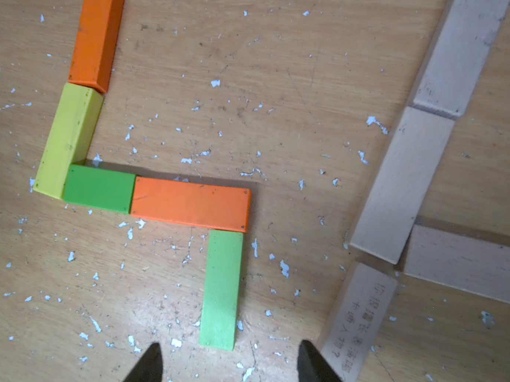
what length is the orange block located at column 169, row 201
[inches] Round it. 3 inches
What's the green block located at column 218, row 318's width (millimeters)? 24 millimeters
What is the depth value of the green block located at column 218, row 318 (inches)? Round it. 7 inches
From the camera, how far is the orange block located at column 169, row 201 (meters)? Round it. 0.18 meters
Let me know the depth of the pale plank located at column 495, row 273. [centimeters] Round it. 14 centimeters
